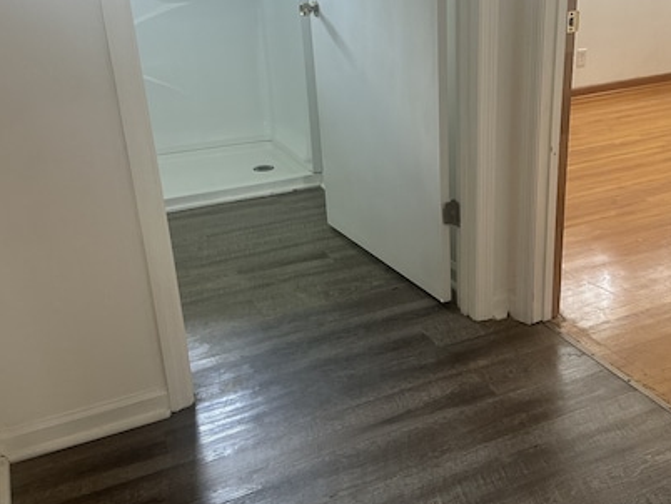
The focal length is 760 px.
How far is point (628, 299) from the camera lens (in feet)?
8.18

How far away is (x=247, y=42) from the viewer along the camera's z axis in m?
4.41

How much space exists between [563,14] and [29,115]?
1372mm

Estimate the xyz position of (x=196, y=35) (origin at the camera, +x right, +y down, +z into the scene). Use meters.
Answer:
(-0.78, -1.22, 4.33)

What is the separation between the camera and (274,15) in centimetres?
414

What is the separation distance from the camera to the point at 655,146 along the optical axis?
4.14 meters

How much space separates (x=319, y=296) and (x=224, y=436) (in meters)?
0.79

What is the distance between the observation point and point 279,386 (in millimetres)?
2165

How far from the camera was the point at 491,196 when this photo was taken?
227 centimetres

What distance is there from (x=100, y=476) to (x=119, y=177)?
71 cm

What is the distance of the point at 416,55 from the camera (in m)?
2.29

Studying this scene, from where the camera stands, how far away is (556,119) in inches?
84.9

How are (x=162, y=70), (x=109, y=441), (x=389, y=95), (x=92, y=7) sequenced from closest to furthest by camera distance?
(x=92, y=7)
(x=109, y=441)
(x=389, y=95)
(x=162, y=70)

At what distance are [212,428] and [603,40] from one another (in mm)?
4425

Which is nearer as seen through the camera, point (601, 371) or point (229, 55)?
point (601, 371)

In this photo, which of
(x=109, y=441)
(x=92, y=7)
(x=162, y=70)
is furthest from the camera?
(x=162, y=70)

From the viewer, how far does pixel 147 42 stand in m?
4.25

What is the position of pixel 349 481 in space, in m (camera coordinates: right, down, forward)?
(0.03, 0.53, 1.77)

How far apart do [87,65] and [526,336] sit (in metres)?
1.45

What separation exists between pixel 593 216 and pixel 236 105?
2.25 m

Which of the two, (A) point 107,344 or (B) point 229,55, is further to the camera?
(B) point 229,55

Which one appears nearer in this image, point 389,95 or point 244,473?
point 244,473

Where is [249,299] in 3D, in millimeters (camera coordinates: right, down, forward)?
(-295, 164, 2678)
